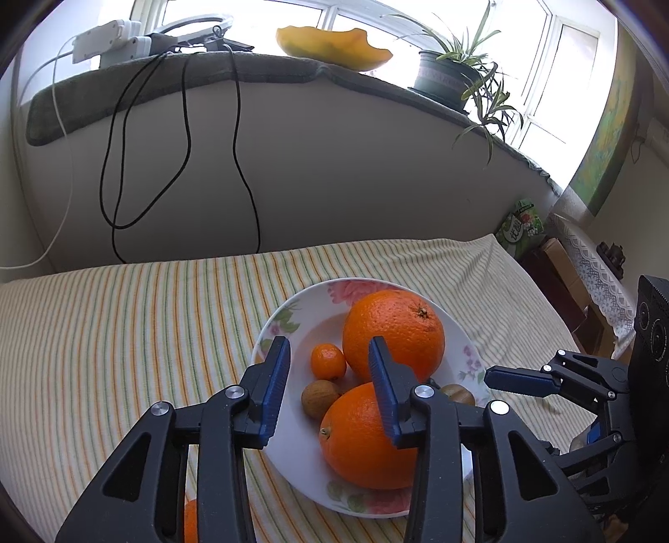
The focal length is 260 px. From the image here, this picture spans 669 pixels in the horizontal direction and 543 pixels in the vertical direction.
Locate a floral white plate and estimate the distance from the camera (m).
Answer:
(301, 472), 0.104 m

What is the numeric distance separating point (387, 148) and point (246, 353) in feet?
1.205

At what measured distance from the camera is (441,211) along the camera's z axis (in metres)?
0.543

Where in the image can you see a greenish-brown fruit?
(458, 393)

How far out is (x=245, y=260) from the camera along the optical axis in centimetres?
23.5

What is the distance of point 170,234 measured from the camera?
328 millimetres

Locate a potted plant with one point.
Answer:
[456, 71]

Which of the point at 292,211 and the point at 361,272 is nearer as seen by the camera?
the point at 361,272

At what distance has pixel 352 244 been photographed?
292mm

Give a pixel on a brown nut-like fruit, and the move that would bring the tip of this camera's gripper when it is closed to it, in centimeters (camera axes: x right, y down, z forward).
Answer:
(319, 397), offset (-0.6, 3.5, 0.8)

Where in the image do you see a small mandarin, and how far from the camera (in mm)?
[328,361], 158 mm

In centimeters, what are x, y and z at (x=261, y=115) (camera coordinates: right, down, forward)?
(-8.5, -20.4, 26.7)

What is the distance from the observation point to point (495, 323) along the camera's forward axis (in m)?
0.261

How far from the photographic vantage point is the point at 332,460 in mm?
102

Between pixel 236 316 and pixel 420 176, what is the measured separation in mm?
420

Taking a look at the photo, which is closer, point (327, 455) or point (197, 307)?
point (327, 455)

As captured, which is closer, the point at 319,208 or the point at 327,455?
the point at 327,455

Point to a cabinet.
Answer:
[586,301]

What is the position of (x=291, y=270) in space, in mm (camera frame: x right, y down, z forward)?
(-36, -7, 243)

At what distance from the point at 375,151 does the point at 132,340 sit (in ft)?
1.320

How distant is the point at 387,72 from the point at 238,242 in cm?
47.0

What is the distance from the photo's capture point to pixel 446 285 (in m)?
0.286

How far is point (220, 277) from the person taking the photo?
0.702 ft
